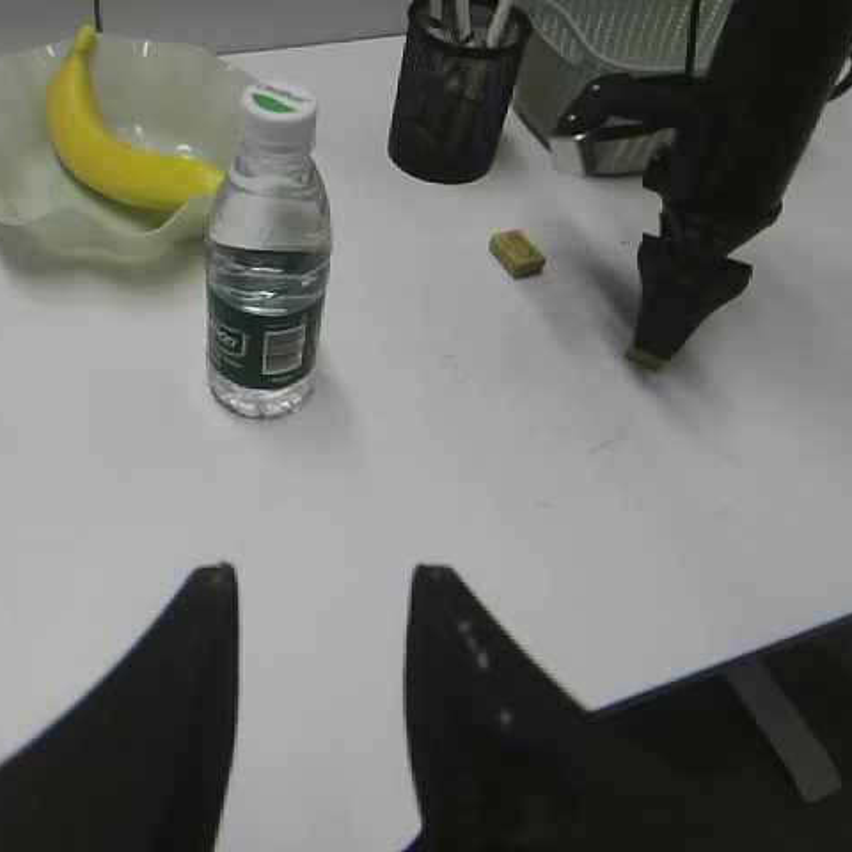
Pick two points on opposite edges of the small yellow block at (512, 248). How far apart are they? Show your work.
Actual size ≈ 3.6 cm
Edges: (499, 233), (535, 274)
Apparent size = √((535 − 499)² + (274 − 233)²) = 55 px
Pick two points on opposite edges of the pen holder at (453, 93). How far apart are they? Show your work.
Actual size ≈ 7.4 cm
Edges: (399, 81), (510, 98)
Apparent size = √((510 − 399)² + (98 − 81)²) = 112 px
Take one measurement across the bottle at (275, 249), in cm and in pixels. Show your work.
Actual size ≈ 5.4 cm
Edges: (209, 245), (329, 254)
Apparent size = √((329 − 209)² + (254 − 245)²) = 120 px
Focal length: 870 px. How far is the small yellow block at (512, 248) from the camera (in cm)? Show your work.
Distance from the camera = focal length × actual size ÷ apparent size = 870 × 3.6 ÷ 55 = 56.9 cm
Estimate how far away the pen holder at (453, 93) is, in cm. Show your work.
Distance from the camera = focal length × actual size ÷ apparent size = 870 × 7.4 ÷ 112 = 57.5 cm
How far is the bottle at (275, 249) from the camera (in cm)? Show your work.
Distance from the camera = focal length × actual size ÷ apparent size = 870 × 5.4 ÷ 120 = 39.1 cm
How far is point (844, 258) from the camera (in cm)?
59.0
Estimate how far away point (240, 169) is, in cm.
36.6
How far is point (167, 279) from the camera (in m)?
0.53
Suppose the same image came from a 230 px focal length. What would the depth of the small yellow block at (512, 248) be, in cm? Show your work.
Distance from the camera = focal length × actual size ÷ apparent size = 230 × 3.6 ÷ 55 = 15.1 cm
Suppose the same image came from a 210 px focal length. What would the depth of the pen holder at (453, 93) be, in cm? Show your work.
Distance from the camera = focal length × actual size ÷ apparent size = 210 × 7.4 ÷ 112 = 13.9 cm
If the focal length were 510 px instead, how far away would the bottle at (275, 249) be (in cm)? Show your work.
Distance from the camera = focal length × actual size ÷ apparent size = 510 × 5.4 ÷ 120 = 22.9 cm
